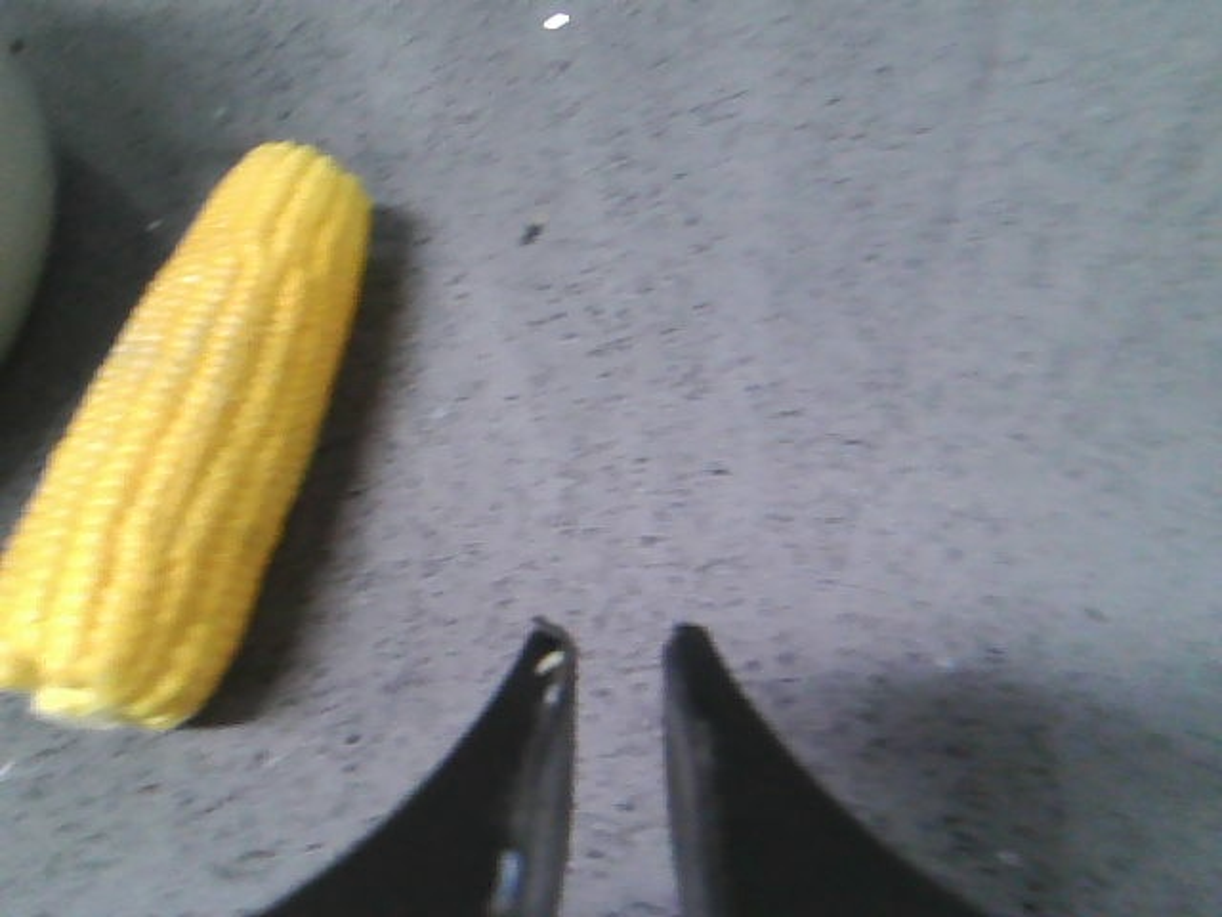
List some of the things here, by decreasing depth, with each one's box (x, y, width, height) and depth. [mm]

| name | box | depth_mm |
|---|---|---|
| gray bowl | [0, 50, 53, 311] | 266 |
| yellow corn cob | [0, 143, 370, 587] | 190 |

